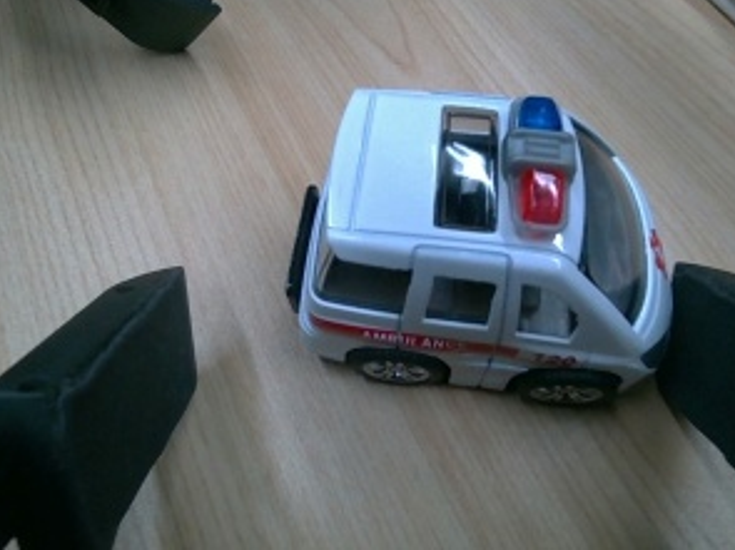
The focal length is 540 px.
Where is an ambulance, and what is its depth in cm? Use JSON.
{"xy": [474, 252], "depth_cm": 6.9}
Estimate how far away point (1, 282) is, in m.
0.109
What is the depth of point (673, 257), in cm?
11.1
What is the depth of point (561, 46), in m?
0.140
